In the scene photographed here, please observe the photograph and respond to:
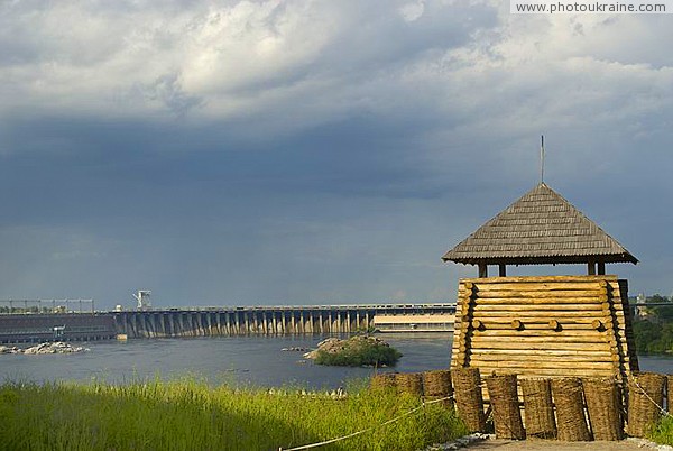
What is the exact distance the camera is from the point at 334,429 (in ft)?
46.7

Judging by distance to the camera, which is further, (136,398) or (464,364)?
(464,364)

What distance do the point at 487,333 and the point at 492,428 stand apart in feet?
11.7

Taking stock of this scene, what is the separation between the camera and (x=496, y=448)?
16000 millimetres

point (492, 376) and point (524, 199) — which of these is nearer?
point (492, 376)

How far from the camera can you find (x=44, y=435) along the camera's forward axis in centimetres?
1070

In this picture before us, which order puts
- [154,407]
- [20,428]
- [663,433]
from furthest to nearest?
[663,433], [154,407], [20,428]

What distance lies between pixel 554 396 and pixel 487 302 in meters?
4.57

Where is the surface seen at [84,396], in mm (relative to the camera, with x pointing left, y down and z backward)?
(3922, 2664, -13453)

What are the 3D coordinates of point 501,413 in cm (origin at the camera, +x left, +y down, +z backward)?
(-329, 374, -1717)

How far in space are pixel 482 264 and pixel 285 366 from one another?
58.6 m

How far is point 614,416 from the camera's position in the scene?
16781 mm

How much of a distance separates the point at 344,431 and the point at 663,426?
6.45 m

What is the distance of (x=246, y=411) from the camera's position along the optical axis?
14141mm

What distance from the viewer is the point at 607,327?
19.9 m

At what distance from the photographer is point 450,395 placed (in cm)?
1817

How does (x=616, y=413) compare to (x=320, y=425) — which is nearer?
(x=320, y=425)

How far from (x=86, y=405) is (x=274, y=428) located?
114 inches

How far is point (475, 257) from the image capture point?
2155cm

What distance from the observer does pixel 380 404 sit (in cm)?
1620

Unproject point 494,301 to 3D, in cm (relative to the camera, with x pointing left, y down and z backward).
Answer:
(-385, 185, -2112)

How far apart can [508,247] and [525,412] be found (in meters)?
5.38

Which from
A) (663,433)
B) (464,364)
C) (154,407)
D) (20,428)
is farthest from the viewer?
(464,364)
